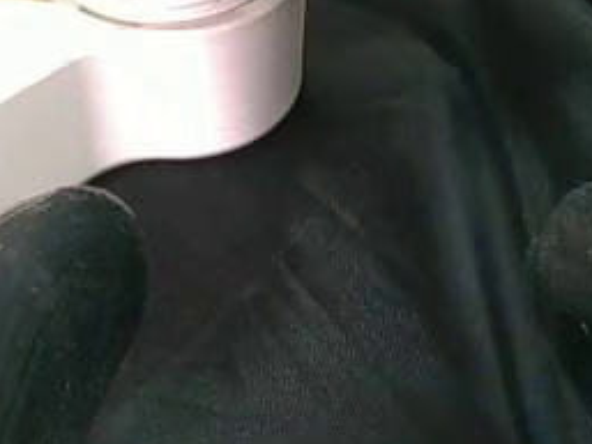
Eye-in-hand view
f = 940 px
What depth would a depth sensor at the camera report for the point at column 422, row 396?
Roughly 16.5 cm from the viewpoint.
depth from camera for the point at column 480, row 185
Roughly 20.0 cm.
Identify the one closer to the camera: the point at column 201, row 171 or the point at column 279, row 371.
The point at column 279, row 371 is the nearer one.
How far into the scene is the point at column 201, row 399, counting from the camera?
Depth: 16.7 cm.
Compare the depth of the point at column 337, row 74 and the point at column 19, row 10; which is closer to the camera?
I'd say the point at column 19, row 10.
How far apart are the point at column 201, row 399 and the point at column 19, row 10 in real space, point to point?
I'd say 8.2 cm.
